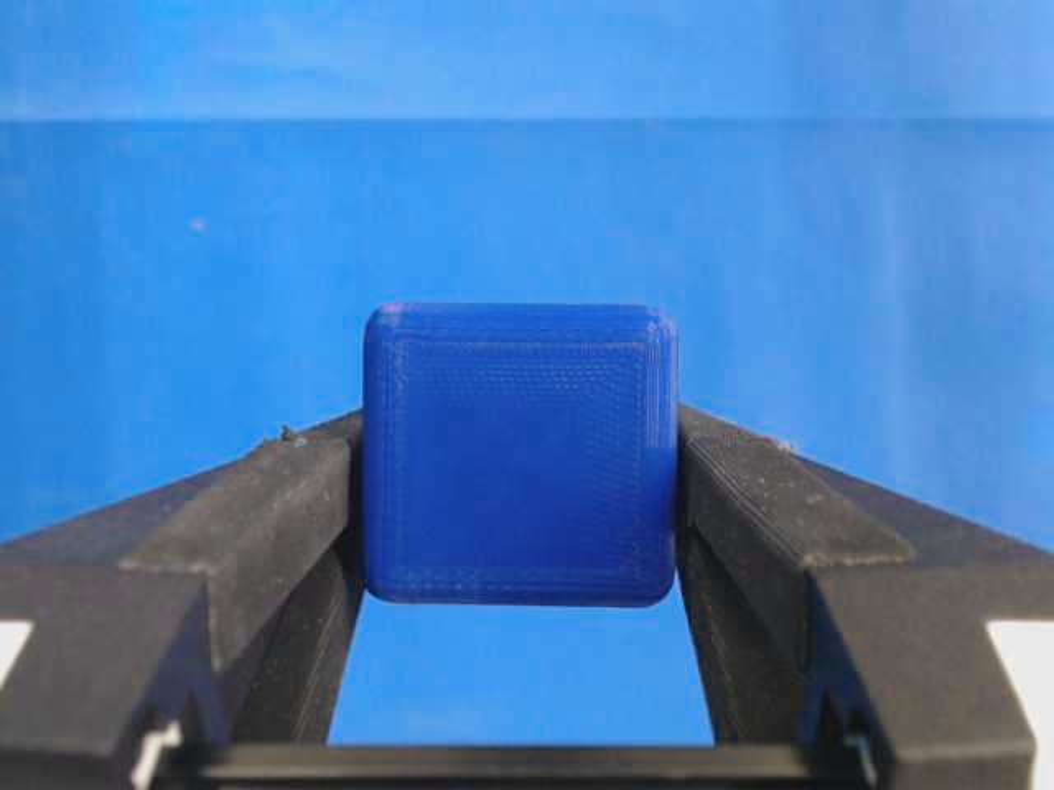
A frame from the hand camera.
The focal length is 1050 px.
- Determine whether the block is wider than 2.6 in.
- Nope.
